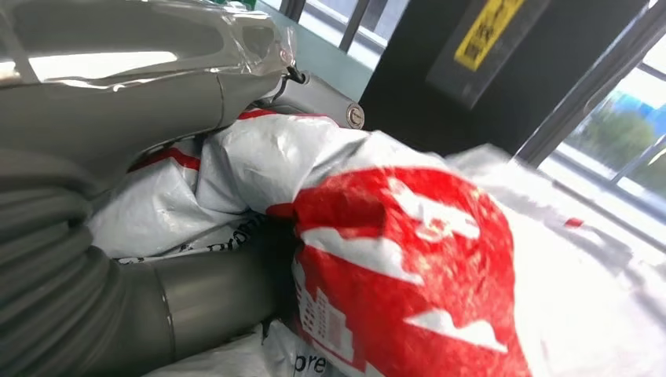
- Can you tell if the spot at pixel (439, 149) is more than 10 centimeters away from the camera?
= yes
